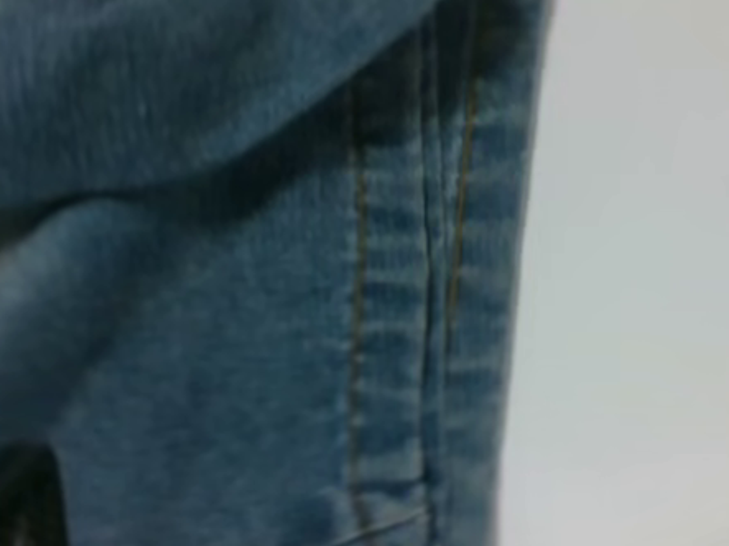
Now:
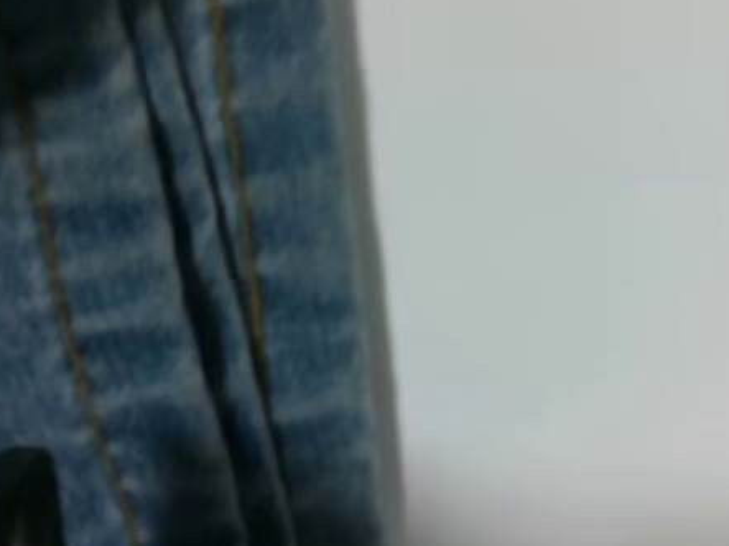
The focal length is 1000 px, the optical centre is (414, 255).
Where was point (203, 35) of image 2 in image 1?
[458, 137]
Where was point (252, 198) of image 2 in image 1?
[464, 232]
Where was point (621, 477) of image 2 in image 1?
[627, 459]
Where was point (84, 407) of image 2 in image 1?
[352, 327]
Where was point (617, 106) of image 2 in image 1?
[654, 236]
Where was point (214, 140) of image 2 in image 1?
[450, 196]
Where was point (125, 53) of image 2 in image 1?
[418, 136]
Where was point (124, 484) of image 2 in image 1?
[361, 382]
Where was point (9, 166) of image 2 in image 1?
[347, 177]
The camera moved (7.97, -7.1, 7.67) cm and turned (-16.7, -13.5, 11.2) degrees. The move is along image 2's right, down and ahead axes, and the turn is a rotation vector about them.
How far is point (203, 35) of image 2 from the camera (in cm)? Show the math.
Match in image 1: (458, 137)
Lens distortion: small
With the camera's turn undone = (458, 137) rotated by (16.7, 13.5, -11.2) degrees = (657, -221)
Parallax in x = 657 - 203 = 454 px
Pixels from centre = 657 - 414 = 243 px
Depth = (focal length * move right - pixels from centre * move ahead) / parallax = (1000 * 7.97 - 243 * 7.67) / 454 = (7970 - 1863.81) / 454 = 6106.19 / 454 = 13.4 cm
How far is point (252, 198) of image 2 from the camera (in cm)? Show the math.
Match in image 1: (464, 232)
Lens distortion: small
With the camera's turn undone = (464, 232) rotated by (16.7, 13.5, -11.2) degrees = (681, -112)
Parallax in x = 681 - 252 = 429 px
Pixels from centre = 681 - 414 = 267 px
Depth = (focal length * move right - pixels from centre * move ahead) / parallax = (1000 * 7.97 - 267 * 7.67) / 429 = (7970 - 2047.89) / 429 = 5922.11 / 429 = 13.8 cm
